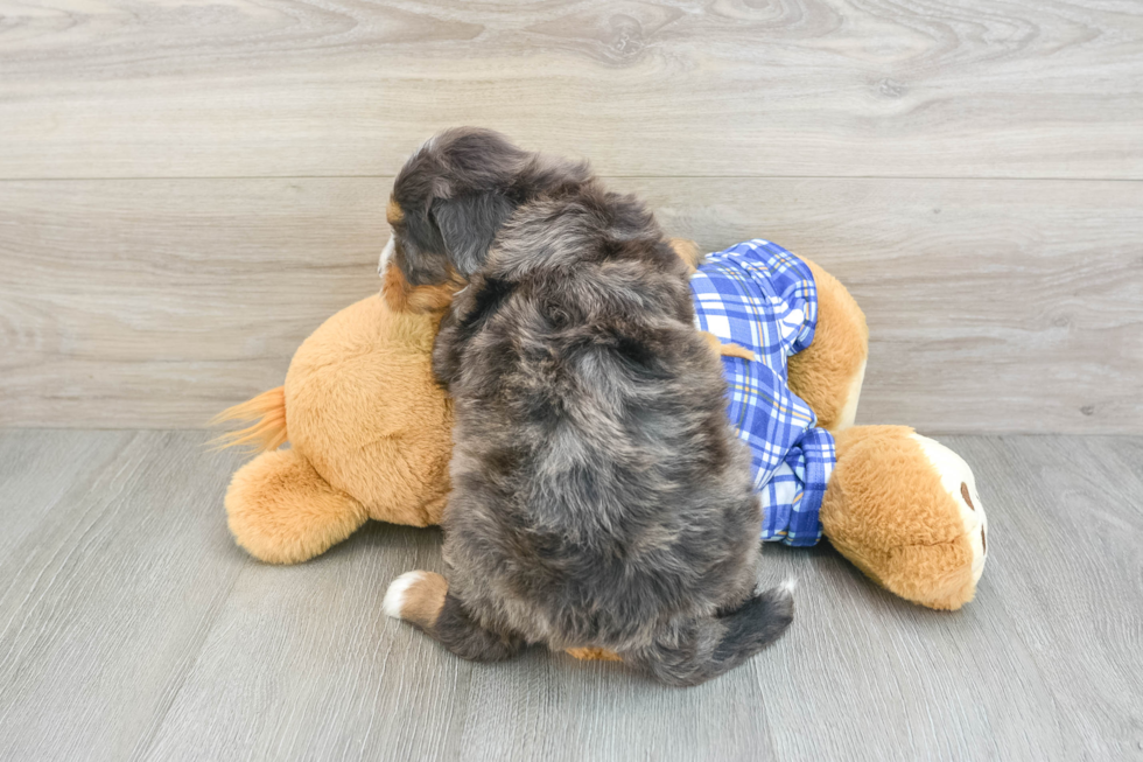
The depth of the gray puppy @ column 574, row 423 is 494 millimeters.
The depth of the point at column 207, row 361 is 769 millimeters.
The depth of the stuffed teddy bear @ column 770, row 404 is 611 millimeters.
The depth of the point at column 197, row 551 is 662 millimeters.
The depth of the point at column 990, row 233 is 700 millimeters.
